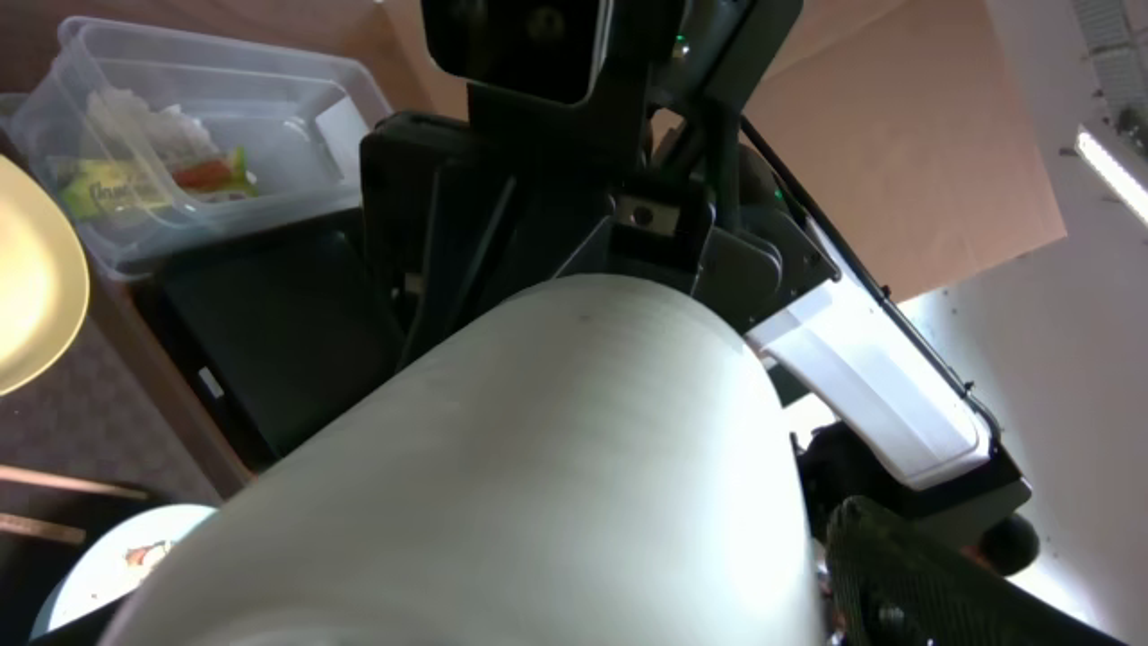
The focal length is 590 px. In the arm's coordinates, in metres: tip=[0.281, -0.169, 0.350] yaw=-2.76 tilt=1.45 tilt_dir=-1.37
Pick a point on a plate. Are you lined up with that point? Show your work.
Plate: pixel (42, 252)
Going straight down, the gripper lands: below the image
Error right in the image ~ -0.091 m
Error up in the image ~ 0.257 m
Image right, in the arm's axes = (cos(yaw), sin(yaw)) = (cos(-2.76), sin(-2.76)) = (-0.928, -0.372)
Image up, in the arm's axes = (-sin(yaw), cos(yaw)) = (0.372, -0.928)
Move = error right * image right + error up * image up = -0.091 * (-0.928, -0.372) + 0.257 * (0.372, -0.928) = (0.180, -0.205) m
Target = tip + move = (0.281, -0.169) + (0.180, -0.205) = (0.461, -0.374) m
Length of the move = sqrt(0.180**2 + (-0.205)**2) = 0.273 m
Lined up (within 0.02 m)? 0.273 >= 0.02, so no
